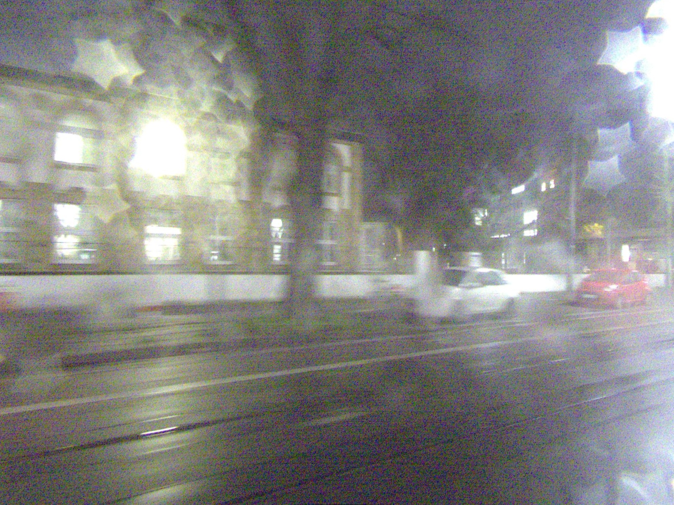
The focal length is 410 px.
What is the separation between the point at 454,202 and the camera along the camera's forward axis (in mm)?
26037

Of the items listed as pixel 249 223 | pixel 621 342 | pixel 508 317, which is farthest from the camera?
pixel 249 223

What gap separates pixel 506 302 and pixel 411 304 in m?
3.07

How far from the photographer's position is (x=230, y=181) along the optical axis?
62.7 feet

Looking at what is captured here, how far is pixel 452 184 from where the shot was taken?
23923 millimetres

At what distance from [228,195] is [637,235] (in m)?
52.6

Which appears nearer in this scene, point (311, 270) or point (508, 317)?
point (311, 270)

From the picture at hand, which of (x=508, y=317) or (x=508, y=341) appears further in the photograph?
(x=508, y=317)

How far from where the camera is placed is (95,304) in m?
11.1

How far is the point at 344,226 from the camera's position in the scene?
22.1 meters

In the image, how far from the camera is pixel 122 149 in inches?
662

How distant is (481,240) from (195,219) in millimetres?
14857

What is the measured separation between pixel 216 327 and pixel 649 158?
2093 centimetres

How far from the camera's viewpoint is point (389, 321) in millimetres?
10209

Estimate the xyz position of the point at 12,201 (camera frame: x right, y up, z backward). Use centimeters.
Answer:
(-1206, 181, -1566)

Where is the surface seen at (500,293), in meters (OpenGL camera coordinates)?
(4.80, -1.16, -12.12)

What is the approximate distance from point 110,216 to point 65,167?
230cm

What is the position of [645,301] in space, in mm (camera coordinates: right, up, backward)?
(12494, -1924, -16557)

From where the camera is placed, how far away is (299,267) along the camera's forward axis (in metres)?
9.43

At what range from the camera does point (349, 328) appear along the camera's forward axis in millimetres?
9377

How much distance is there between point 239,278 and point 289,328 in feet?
15.7

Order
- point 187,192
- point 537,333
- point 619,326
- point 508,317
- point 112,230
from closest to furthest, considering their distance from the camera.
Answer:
point 537,333
point 619,326
point 508,317
point 112,230
point 187,192

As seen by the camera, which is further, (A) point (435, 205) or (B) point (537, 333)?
(A) point (435, 205)
